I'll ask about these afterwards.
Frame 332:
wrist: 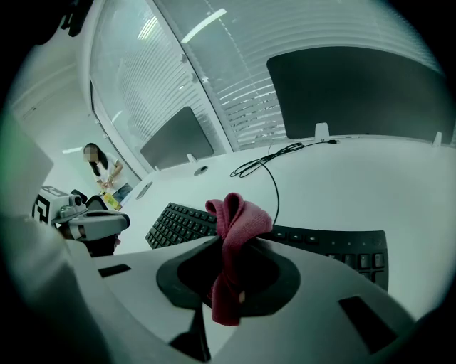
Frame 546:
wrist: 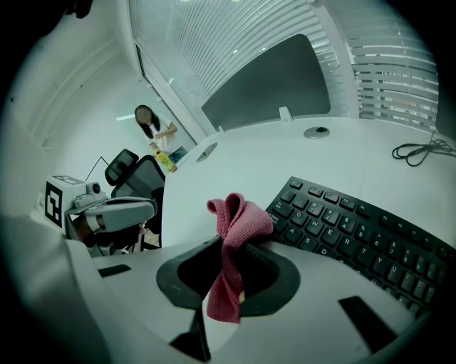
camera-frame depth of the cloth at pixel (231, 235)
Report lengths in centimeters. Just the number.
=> 8.9
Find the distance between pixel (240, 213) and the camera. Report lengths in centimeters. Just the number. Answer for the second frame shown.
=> 10.1
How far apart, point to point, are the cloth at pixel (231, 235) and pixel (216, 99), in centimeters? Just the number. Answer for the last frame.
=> 69.1
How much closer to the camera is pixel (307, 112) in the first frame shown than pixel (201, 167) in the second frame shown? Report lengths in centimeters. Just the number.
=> 26.4
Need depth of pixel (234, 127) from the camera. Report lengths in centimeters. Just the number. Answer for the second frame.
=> 63.2
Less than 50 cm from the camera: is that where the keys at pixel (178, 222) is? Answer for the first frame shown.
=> Yep
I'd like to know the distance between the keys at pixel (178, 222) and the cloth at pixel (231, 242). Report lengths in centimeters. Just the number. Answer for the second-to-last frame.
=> 17.5
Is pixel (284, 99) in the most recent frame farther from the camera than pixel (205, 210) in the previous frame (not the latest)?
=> Yep
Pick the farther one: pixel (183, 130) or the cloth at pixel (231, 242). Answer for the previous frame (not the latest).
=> pixel (183, 130)
